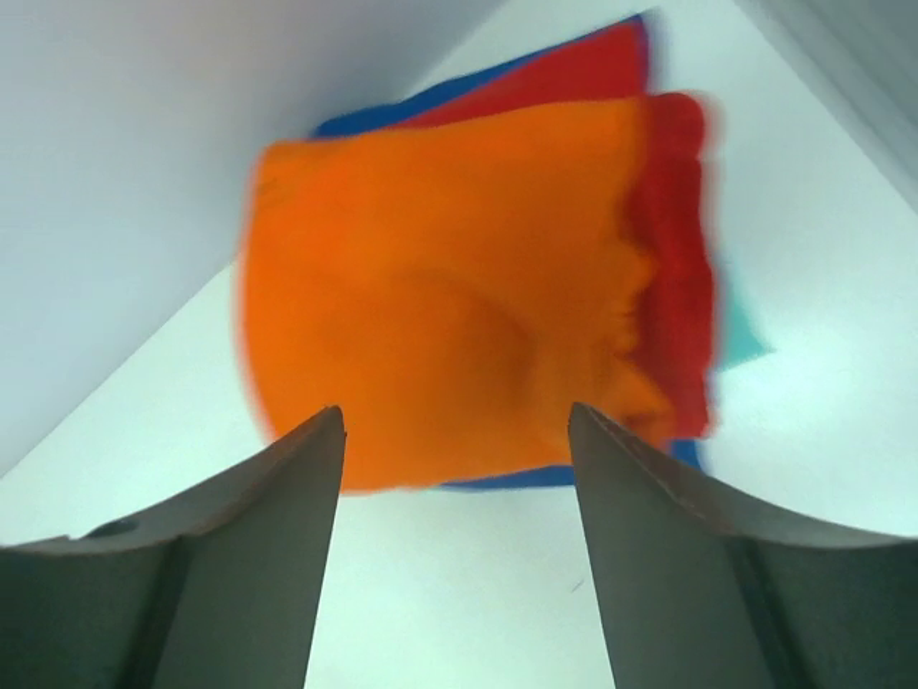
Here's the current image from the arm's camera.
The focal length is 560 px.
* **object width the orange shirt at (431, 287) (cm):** 20
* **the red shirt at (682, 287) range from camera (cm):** 25
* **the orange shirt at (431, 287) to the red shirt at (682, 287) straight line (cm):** 11
